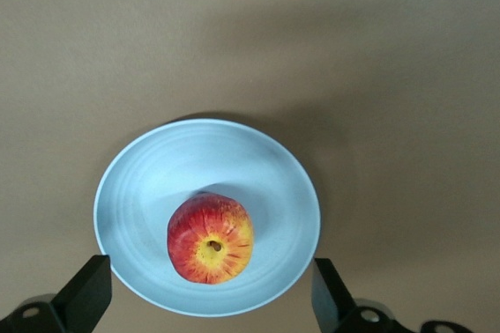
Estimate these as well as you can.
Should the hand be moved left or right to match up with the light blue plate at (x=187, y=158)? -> left
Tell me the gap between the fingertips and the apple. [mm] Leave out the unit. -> 104
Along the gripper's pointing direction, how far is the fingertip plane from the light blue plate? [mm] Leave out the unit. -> 142
